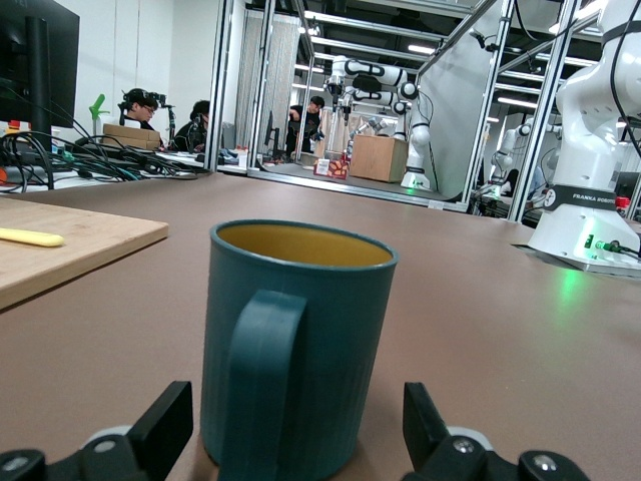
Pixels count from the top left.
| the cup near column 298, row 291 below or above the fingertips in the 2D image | above |
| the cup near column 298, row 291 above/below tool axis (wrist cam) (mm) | 49 up |
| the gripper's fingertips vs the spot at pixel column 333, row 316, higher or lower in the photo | lower |
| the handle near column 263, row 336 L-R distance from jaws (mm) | 7 to the left |
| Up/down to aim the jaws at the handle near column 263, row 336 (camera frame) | up |
